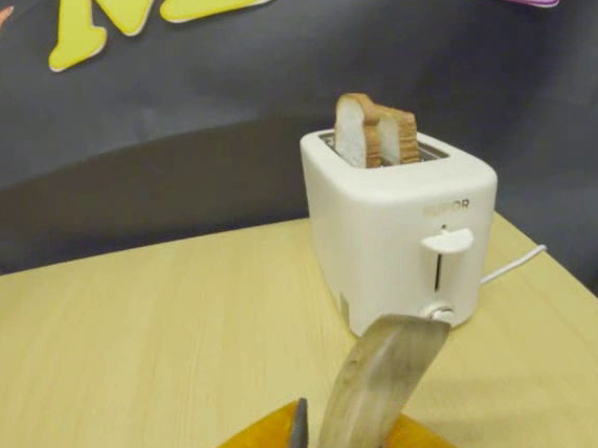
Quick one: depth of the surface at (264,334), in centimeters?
Maybe 30.9 centimeters.
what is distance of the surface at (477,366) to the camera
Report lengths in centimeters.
About 23.3 centimeters from the camera.
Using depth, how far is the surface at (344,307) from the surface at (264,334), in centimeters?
About 8.2 centimeters.
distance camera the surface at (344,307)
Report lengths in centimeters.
About 29.4 centimeters from the camera.
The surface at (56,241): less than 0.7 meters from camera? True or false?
true
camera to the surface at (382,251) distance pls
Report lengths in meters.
I'd say 0.230 meters.
